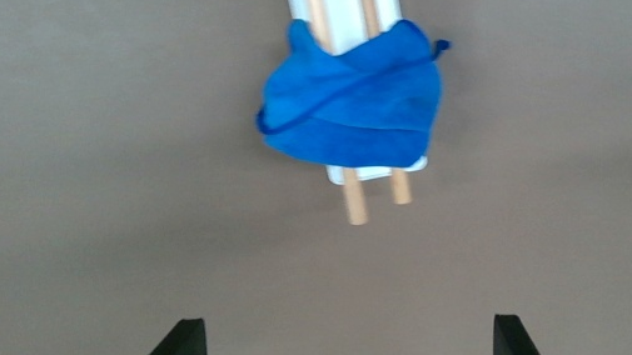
left or right for the towel at (352, 99) left
The towel at (352, 99): how far in front of the fingers, along the direction the hand points? In cm, please. Just the number. 21.3
